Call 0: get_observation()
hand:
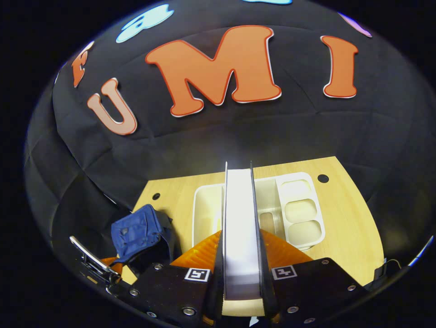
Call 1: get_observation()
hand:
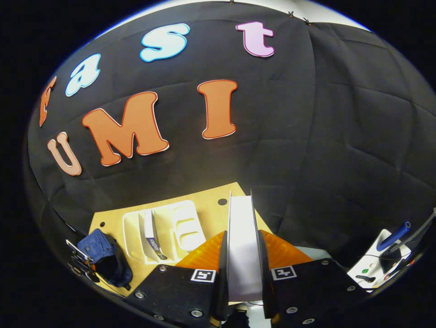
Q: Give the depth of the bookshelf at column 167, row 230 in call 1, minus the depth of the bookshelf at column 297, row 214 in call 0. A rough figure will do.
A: 0.32 m
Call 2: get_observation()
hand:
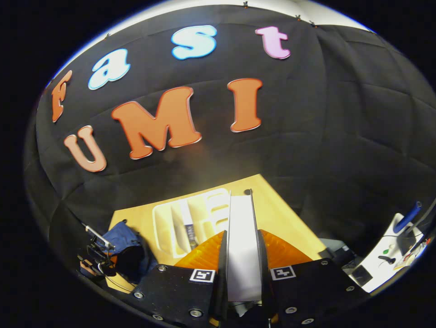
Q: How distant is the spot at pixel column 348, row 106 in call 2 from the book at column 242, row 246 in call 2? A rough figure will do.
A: 0.96 m
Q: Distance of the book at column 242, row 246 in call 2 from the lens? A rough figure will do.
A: 0.11 m
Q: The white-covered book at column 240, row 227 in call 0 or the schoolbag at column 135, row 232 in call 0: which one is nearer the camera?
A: The white-covered book
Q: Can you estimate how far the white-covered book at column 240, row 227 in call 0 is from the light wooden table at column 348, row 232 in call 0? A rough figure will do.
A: 0.53 m
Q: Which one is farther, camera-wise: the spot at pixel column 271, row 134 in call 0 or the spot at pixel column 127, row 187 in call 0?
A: The spot at pixel column 127, row 187 in call 0
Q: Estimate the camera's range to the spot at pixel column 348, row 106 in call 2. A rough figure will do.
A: 0.53 m
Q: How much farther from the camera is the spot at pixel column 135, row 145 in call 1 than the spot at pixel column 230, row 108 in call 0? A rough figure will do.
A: 0.12 m
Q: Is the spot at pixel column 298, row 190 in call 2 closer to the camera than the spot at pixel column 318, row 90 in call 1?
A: No
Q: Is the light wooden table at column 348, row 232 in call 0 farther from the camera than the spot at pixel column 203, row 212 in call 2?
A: No
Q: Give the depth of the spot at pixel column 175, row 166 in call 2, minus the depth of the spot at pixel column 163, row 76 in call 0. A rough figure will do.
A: 0.40 m
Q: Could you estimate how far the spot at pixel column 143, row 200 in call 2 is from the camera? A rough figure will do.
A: 0.84 m
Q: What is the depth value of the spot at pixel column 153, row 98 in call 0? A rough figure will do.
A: 0.42 m
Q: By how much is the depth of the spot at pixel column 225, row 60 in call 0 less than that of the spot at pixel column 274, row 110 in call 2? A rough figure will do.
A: 0.38 m
